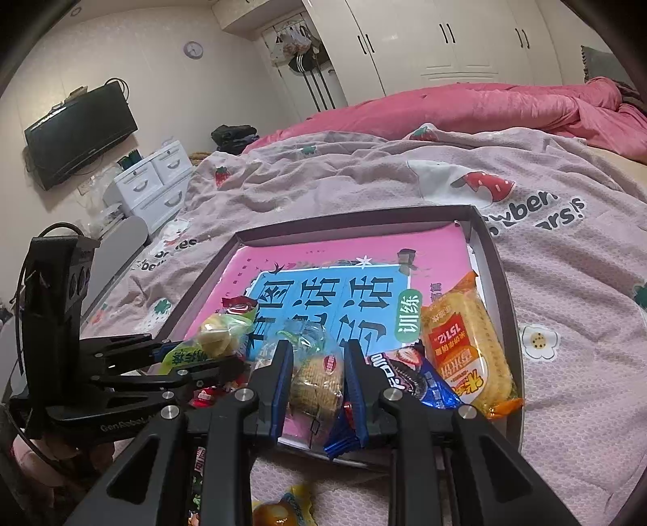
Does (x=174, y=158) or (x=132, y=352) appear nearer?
(x=132, y=352)

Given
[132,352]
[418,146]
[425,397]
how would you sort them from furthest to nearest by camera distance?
[418,146] > [132,352] > [425,397]

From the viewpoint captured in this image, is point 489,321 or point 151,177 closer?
point 489,321

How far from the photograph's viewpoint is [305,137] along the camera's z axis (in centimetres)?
54.0

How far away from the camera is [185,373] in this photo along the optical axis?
0.128 m

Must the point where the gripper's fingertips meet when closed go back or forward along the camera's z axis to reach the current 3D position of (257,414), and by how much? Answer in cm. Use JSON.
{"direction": "back", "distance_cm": 5.9}

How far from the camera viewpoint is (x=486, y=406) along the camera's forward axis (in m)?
0.086

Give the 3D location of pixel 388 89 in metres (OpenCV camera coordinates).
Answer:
(0.654, -1.857, 1.776)

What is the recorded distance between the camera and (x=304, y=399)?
0.110 meters

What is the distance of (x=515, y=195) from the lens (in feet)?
0.645

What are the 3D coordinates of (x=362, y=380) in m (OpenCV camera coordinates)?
(0.015, 0.036, 0.086)

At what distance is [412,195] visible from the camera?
0.306 metres

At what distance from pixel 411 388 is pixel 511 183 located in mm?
251

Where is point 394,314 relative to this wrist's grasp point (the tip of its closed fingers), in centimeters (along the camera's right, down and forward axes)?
(5.5, -1.3, 5.5)

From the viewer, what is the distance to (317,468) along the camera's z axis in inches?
4.74

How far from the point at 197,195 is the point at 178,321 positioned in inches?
20.57

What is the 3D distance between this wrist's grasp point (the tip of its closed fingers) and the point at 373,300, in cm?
8.7

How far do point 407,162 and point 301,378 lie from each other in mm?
314

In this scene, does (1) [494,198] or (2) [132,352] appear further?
(1) [494,198]

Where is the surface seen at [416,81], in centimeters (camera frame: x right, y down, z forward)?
(89.8, -188.5, 162.4)

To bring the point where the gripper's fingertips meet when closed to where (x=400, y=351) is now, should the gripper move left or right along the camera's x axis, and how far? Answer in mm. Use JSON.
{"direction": "right", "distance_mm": 43}

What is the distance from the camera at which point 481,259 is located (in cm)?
17.9

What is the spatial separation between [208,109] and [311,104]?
1.476 meters

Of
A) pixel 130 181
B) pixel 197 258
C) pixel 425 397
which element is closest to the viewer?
pixel 425 397

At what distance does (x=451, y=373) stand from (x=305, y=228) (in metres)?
0.229

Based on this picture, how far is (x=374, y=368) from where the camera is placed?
0.304 feet

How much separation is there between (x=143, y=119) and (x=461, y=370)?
7.070 feet
